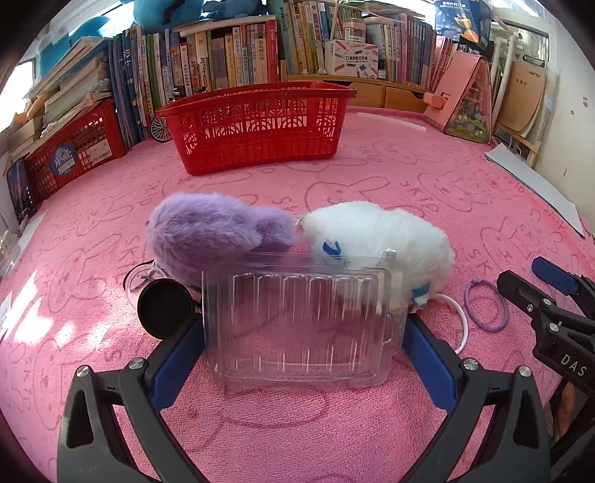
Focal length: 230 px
Q: Say which is nearer to the lens: the point at (154, 122) or the point at (478, 328).
A: the point at (478, 328)
Q: Along the viewing direction, how far away is the point at (117, 206)?
A: ~7.8 inches
Q: Depth reading at the point at (314, 321)?
A: ~3.6 inches
Q: What depth would a depth sensor at the camera report for the point at (285, 66)?
A: ~14.4 inches
Q: Work out how far the point at (314, 321) is from the point at (356, 230).
A: ~1.7 inches
Q: For this image, is the point at (356, 230) less than 6 inches away from the camera?
A: yes
Q: Tell me the distance from the camera to the point at (478, 315).
A: ~4.4 inches
